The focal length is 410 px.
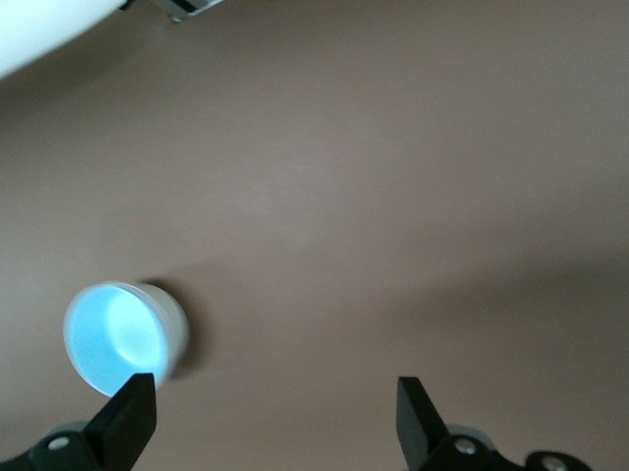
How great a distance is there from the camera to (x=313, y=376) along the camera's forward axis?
426 millimetres

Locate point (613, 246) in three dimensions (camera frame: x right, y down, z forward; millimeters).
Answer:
(249, 9, 344)

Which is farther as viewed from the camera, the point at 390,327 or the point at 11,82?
the point at 11,82

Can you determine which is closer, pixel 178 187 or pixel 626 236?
pixel 626 236

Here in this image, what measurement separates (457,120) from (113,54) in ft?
1.207

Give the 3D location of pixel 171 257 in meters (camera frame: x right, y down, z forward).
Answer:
(-0.157, 0.025, 0.452)

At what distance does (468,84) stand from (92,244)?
43.6 cm

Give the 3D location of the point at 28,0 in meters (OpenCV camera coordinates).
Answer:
(-0.329, -0.271, 0.463)

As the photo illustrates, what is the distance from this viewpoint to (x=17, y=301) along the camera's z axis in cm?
51.6

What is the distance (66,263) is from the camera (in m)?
0.490

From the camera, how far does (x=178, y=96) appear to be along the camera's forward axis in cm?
42.9

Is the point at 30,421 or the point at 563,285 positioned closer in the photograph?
the point at 563,285

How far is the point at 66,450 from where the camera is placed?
0.101m

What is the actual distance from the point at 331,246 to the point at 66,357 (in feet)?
1.218

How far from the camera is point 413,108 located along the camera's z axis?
372mm

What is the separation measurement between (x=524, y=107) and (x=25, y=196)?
0.555 meters

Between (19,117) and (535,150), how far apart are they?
56.2 cm

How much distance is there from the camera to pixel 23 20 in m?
0.468

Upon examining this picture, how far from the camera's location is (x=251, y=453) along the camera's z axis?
17.91 inches

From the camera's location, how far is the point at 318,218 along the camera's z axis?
0.406 meters

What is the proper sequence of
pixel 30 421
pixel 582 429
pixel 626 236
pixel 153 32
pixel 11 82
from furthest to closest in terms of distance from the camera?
pixel 30 421, pixel 11 82, pixel 153 32, pixel 582 429, pixel 626 236

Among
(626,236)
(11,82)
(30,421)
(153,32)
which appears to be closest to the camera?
(626,236)

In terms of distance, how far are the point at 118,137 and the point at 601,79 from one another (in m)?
0.466
